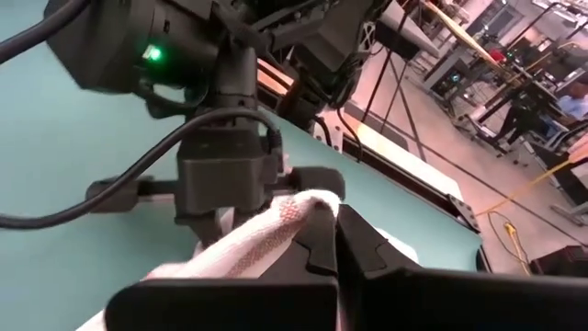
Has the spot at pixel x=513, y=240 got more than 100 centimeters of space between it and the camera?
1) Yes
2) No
1
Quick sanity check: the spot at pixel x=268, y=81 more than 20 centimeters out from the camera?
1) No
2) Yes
2
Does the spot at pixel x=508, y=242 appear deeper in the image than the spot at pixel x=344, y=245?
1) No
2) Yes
2
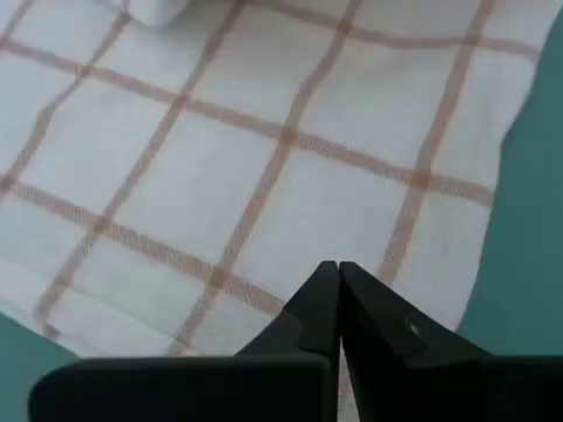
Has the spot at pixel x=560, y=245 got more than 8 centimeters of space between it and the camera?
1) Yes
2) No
1
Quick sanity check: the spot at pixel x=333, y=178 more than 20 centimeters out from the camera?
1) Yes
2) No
2
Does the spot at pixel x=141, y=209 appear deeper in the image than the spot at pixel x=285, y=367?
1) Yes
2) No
1
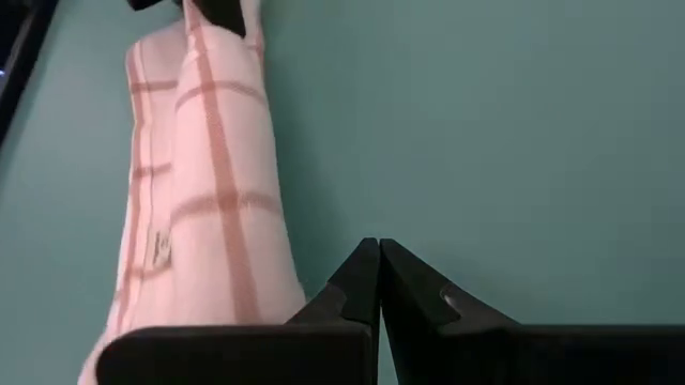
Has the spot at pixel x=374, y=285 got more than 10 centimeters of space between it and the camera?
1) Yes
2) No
2
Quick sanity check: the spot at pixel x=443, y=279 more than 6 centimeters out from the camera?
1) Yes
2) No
1
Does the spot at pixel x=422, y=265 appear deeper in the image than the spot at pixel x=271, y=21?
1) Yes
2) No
2
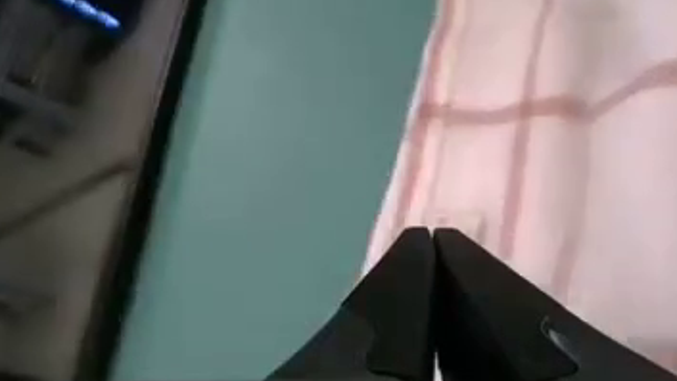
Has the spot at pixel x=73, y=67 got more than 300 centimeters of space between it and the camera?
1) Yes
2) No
1
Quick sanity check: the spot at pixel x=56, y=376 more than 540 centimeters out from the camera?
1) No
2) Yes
1
